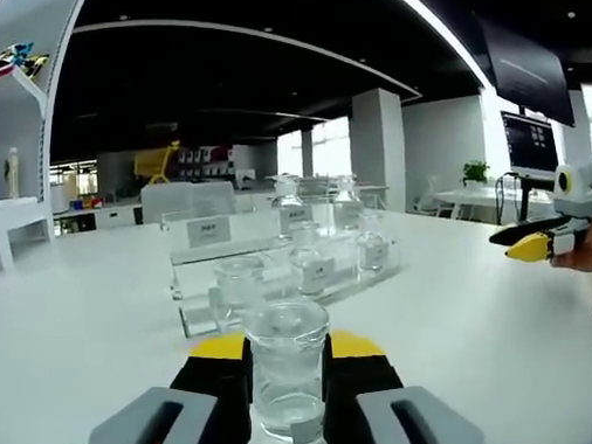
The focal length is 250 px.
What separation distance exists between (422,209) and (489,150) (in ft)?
7.535

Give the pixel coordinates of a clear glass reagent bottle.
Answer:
(287, 374)

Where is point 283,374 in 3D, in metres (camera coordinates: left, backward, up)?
(0.005, -0.092, -0.066)

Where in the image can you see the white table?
[57,338]

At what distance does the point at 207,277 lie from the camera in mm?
244

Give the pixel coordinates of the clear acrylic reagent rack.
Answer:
(254, 235)

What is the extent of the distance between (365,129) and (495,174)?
8.524 feet

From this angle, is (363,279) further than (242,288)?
Yes

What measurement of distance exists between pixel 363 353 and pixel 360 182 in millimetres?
4486

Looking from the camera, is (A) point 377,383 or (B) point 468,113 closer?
(A) point 377,383

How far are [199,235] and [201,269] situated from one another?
1.52 inches

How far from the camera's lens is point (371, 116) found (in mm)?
3937

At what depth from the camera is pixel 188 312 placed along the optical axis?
25.6 cm

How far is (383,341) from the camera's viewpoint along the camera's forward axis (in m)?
0.205

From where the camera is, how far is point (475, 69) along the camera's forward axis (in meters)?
2.383

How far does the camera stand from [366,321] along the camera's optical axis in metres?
0.243

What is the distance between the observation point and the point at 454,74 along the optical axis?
3.044 meters

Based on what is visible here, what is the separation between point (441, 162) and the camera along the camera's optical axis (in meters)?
4.168

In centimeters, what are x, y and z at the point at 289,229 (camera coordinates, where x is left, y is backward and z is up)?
(0.8, -31.8, -1.0)

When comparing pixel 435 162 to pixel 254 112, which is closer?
pixel 435 162
